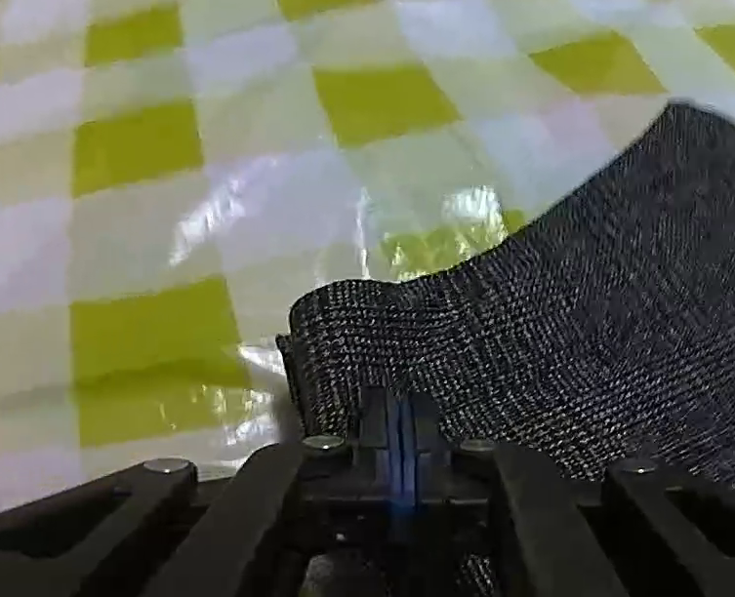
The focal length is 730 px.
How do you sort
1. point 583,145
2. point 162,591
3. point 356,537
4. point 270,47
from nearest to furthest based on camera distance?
point 162,591, point 356,537, point 583,145, point 270,47

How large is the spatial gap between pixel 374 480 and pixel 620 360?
0.100 m

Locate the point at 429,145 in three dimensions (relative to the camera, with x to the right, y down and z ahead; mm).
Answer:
(26, -62, 294)

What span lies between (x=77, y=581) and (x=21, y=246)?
0.720 ft

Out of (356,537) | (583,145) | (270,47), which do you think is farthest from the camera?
(270,47)

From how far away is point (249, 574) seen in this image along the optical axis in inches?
2.89

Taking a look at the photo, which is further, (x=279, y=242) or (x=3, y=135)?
(x=3, y=135)

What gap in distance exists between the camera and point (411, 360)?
0.579 ft

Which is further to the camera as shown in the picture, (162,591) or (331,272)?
(331,272)

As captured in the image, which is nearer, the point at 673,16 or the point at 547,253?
the point at 547,253

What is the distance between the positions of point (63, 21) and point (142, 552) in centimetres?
39.1

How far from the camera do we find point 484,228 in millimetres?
260

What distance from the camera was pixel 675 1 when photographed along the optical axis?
39.6 centimetres

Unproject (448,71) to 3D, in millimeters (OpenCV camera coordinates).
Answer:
(38, -107, 334)

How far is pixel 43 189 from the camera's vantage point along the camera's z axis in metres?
0.278

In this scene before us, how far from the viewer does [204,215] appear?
0.267 metres

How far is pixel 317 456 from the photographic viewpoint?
0.108 meters

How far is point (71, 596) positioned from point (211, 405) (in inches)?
5.91

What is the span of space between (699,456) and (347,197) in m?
0.158

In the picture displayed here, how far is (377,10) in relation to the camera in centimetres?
37.6

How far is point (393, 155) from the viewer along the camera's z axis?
0.290 metres

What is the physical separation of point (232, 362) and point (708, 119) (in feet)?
0.622

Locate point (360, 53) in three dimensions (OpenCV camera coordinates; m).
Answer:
(-0.004, -0.120, 0.345)
